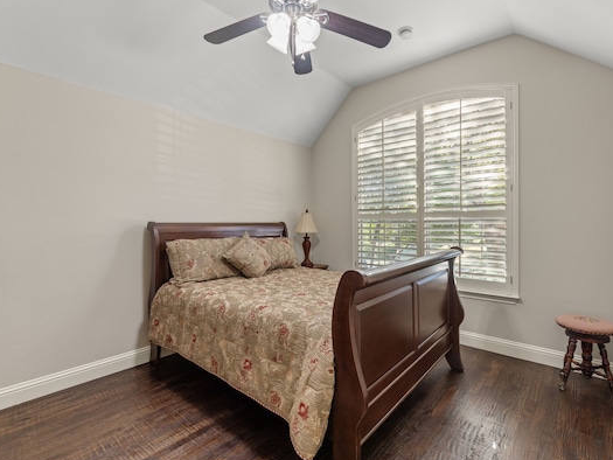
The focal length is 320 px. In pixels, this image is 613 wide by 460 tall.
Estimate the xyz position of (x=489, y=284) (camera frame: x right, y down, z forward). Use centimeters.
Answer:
(175, 52, 291)

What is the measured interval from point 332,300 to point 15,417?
7.14 feet

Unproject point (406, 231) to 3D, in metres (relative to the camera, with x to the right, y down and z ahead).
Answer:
(1.13, 0.02, 3.47)

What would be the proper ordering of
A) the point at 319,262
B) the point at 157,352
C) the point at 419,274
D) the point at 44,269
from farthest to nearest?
the point at 319,262
the point at 157,352
the point at 44,269
the point at 419,274

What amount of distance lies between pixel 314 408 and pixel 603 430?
5.85 feet

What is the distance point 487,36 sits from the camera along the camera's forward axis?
277 cm

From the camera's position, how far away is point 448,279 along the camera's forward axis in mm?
2586

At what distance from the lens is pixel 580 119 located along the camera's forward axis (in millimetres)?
2422

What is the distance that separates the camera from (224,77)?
3.13 meters

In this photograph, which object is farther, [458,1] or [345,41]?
[345,41]

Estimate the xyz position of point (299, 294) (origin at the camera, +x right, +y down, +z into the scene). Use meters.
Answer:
(-0.04, 0.47, 2.33)

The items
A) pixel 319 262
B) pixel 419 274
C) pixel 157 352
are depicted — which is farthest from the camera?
pixel 319 262

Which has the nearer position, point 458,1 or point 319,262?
point 458,1

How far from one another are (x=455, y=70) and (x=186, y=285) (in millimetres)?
3232

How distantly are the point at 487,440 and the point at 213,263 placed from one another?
7.94 feet

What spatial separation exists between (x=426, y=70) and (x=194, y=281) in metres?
3.11

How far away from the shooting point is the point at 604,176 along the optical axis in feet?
7.65

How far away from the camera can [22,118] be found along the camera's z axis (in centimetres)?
238

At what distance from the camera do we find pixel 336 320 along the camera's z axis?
1445 mm

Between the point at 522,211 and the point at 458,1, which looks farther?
the point at 522,211

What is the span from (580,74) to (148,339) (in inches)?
170

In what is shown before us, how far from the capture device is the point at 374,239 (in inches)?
149

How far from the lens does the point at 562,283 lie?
8.34ft
